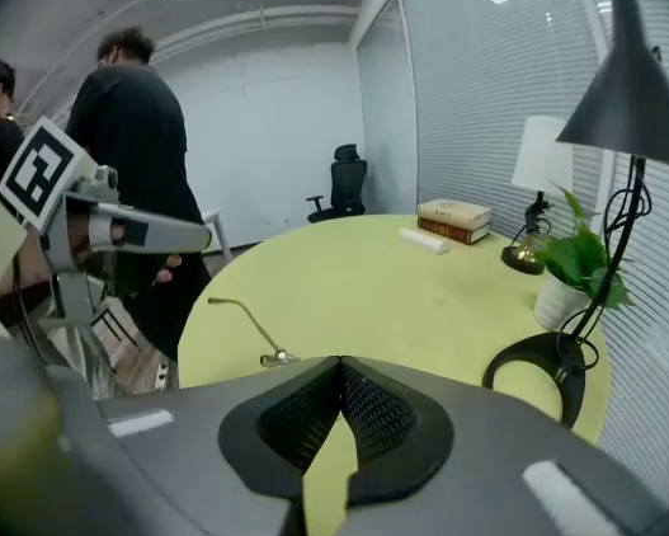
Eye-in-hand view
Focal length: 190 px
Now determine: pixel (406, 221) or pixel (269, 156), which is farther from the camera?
pixel (269, 156)
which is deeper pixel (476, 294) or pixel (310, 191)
pixel (310, 191)
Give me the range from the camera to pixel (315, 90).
1.81m
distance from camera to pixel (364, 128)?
2.06m
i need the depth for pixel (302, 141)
2.09m
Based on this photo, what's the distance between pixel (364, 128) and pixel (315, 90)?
0.79m
